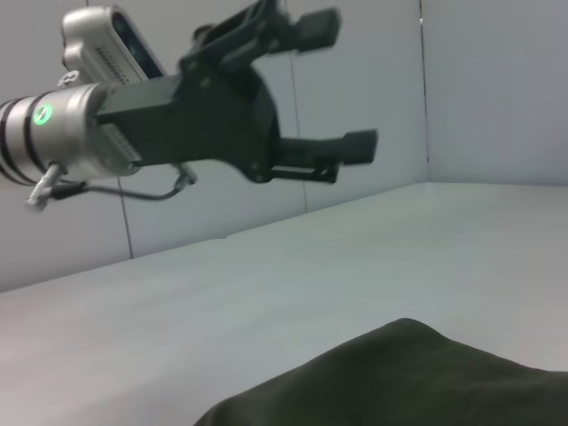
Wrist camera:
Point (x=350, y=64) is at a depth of 1.140 m.
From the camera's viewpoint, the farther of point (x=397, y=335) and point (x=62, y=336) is point (x=62, y=336).
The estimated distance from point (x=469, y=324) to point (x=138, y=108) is 0.348 m.
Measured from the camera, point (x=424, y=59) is 1.253 m away.
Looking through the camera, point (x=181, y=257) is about 0.859 m away.
